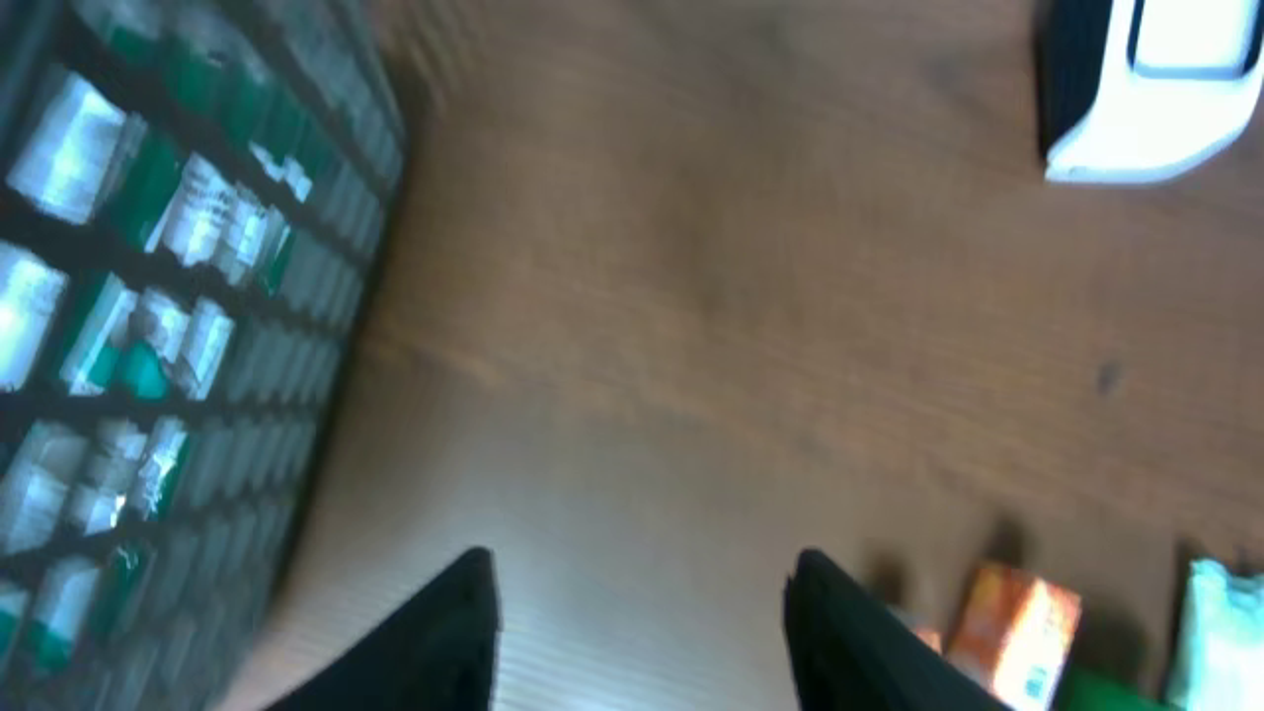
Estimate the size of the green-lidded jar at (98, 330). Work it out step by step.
Real size ≈ 2.9 cm
Edges: (80, 394), (114, 274)
Apparent size = sqrt((114 - 80)^2 + (394 - 274)^2) = 125 px
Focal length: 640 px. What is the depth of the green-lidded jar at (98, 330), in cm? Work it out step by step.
Depth = focal length * real size / apparent size = 640 * 2.9 / 125 = 14.8 cm
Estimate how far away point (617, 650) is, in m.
0.349
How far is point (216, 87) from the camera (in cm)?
16.5
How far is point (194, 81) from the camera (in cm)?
15.6
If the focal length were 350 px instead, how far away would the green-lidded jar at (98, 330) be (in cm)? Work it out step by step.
Depth = focal length * real size / apparent size = 350 * 2.9 / 125 = 8.1 cm
